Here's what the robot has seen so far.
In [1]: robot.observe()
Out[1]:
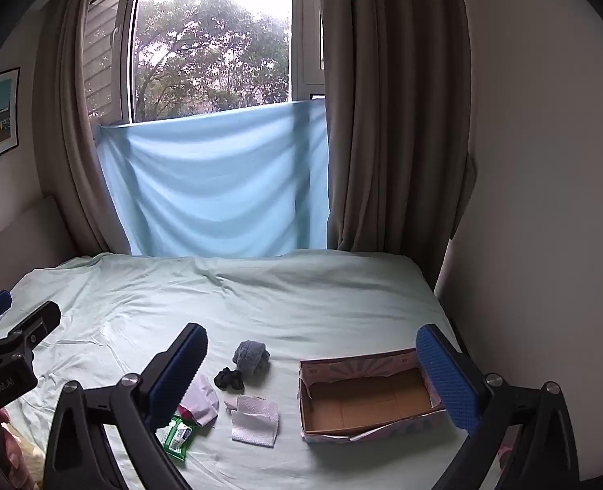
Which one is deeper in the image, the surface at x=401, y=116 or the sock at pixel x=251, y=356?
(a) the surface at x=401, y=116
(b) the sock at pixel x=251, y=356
a

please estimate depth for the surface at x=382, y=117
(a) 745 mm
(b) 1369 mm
a

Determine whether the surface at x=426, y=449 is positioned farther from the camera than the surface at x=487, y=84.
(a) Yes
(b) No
b

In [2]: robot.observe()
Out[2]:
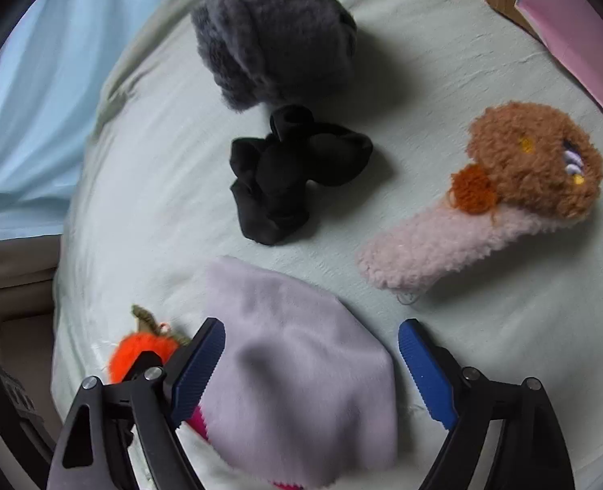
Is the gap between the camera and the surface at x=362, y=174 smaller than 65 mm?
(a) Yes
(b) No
b

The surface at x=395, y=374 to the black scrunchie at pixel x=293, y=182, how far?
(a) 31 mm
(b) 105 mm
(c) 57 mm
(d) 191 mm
b

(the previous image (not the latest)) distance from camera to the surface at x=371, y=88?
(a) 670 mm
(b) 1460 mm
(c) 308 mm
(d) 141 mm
a

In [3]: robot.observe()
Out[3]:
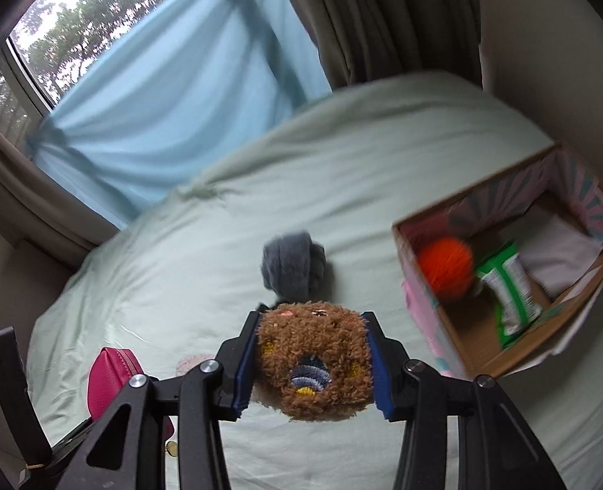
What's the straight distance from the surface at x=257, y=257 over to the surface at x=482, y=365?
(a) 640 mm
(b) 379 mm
b

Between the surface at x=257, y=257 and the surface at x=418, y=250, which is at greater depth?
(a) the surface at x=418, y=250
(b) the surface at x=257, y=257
b

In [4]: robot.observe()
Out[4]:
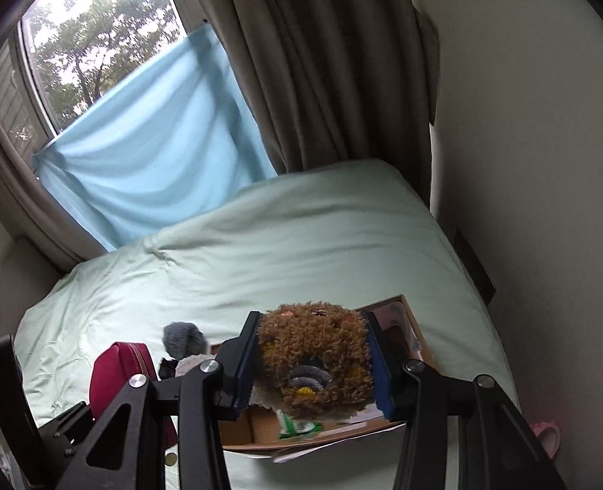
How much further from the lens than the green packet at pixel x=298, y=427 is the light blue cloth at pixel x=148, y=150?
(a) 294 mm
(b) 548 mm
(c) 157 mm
b

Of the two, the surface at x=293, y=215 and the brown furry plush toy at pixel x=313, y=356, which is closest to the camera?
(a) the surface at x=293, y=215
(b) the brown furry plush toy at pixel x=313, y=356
b

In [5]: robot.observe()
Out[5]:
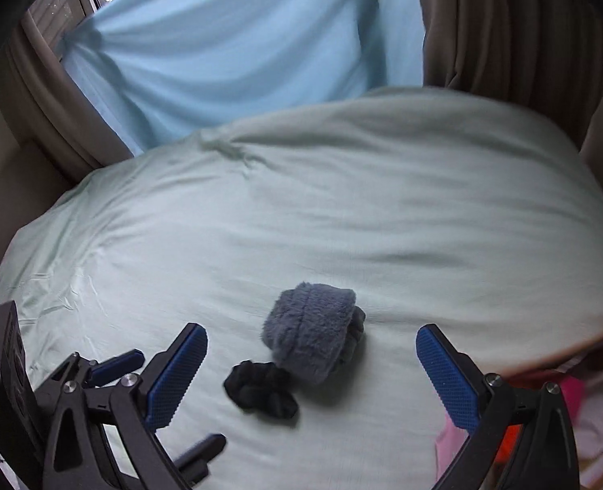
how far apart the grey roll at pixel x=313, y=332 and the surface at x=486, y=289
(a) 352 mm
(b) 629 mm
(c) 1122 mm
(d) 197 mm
d

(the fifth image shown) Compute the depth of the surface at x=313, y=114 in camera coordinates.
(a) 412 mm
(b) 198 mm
a

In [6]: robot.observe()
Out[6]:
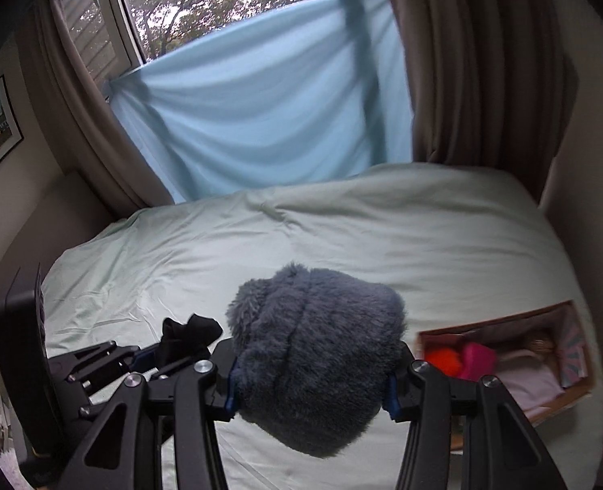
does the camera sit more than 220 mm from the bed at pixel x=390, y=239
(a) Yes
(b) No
a

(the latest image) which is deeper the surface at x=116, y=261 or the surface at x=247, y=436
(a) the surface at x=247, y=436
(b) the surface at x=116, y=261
b

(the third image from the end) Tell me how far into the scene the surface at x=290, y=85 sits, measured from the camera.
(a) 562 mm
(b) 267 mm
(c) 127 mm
a

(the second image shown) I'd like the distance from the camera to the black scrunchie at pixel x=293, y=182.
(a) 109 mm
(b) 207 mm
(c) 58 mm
a

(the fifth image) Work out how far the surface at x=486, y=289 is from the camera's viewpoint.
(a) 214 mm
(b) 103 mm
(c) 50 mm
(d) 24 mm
a

